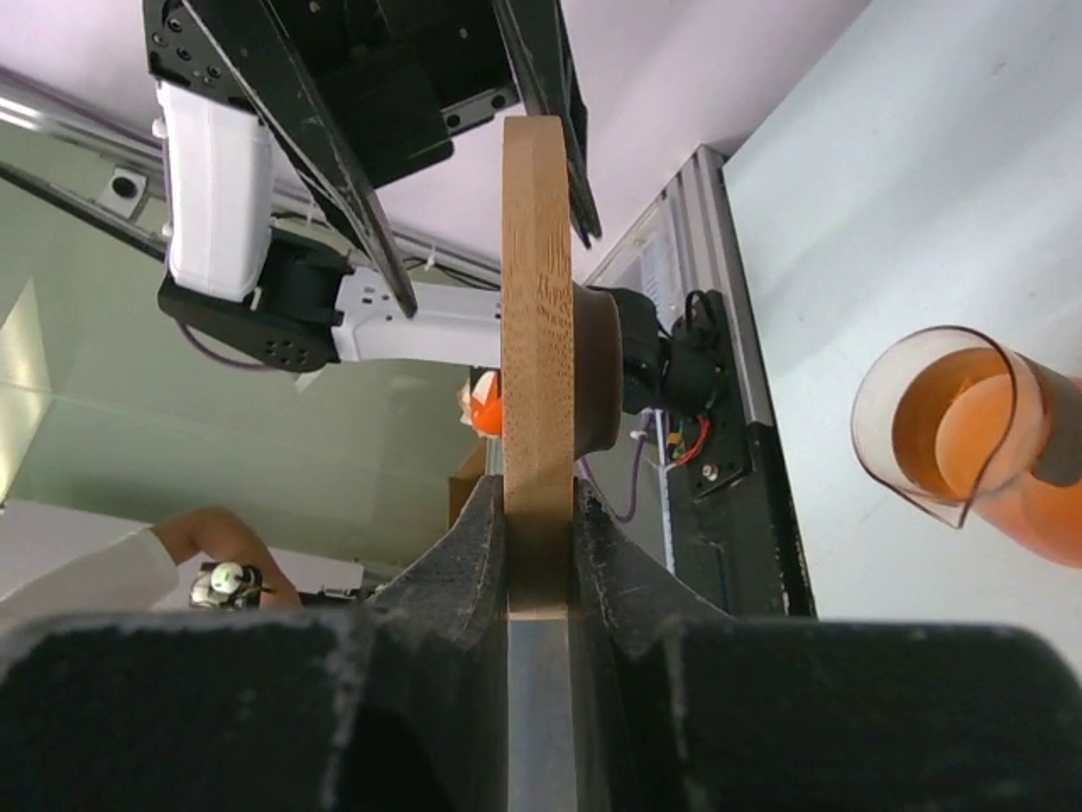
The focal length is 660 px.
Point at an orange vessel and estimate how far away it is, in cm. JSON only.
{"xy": [964, 423], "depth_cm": 28.5}
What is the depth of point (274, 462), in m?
1.794
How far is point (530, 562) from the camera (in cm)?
11.6
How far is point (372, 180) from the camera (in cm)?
27.3
